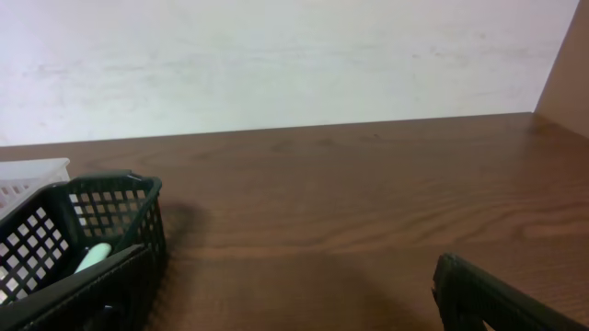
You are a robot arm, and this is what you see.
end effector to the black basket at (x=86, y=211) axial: 20 centimeters.
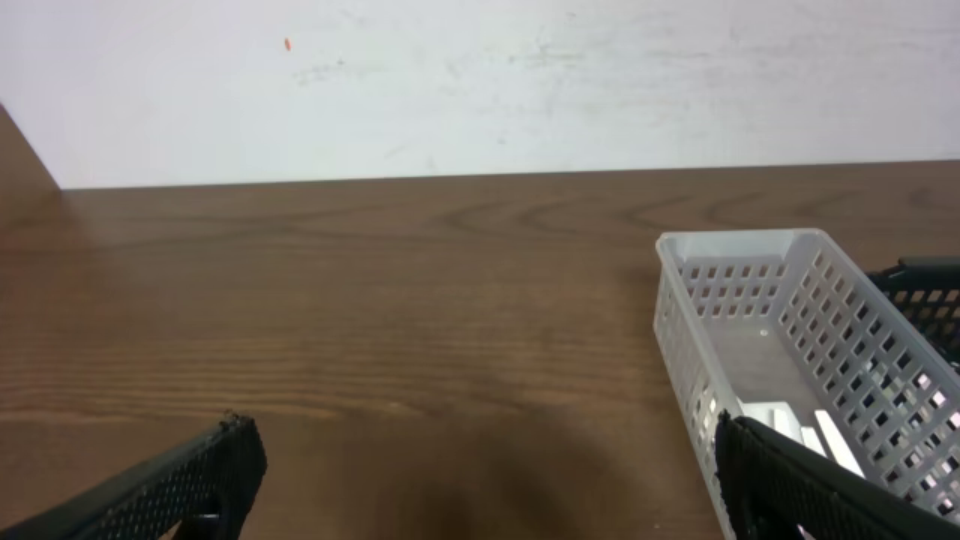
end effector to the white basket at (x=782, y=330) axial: 27 centimeters.
